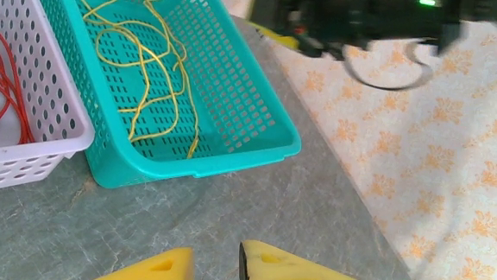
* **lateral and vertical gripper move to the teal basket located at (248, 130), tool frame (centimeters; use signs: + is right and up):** 3.7, -12.3
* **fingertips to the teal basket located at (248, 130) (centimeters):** 36.6
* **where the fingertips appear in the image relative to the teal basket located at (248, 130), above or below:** below
